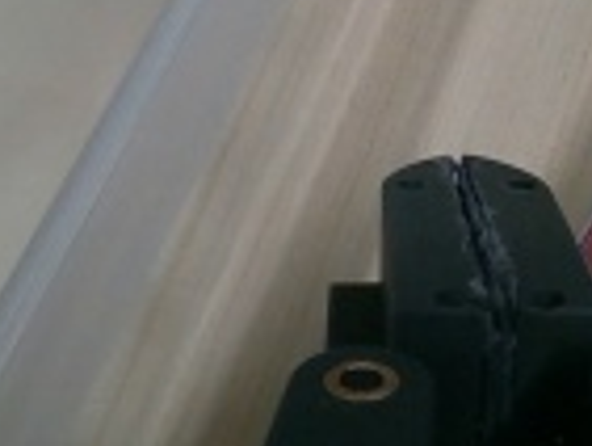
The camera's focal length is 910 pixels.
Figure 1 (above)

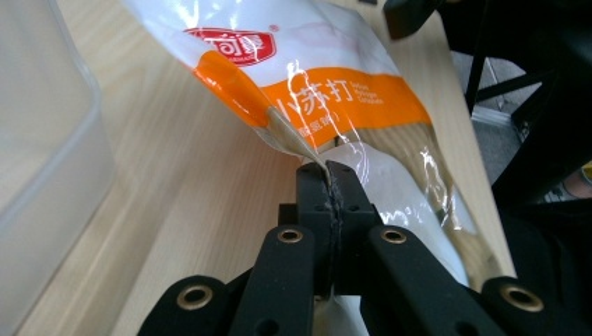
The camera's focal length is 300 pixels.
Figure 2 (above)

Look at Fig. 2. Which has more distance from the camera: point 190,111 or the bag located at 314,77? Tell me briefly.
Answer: point 190,111
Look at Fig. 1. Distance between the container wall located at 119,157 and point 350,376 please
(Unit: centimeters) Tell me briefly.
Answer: Approximately 3.2 cm.
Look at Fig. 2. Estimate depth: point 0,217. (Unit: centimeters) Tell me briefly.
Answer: Point 0,217 sits about 13.0 cm away.
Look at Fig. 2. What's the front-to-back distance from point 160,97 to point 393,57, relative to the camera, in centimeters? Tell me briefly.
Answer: Depth difference is 7.0 cm.
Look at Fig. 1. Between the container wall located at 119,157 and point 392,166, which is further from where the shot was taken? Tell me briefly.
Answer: Point 392,166 is further.
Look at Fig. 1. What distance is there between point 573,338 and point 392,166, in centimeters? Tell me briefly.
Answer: They're about 7.0 cm apart.
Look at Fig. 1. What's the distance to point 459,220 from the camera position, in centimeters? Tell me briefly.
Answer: The camera is 9.3 cm from point 459,220.
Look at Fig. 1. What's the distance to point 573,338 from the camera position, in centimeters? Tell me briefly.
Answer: 7.6 cm.
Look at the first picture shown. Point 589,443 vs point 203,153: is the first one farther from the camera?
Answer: no
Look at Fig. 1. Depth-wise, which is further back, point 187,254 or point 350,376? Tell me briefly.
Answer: Point 187,254 is more distant.
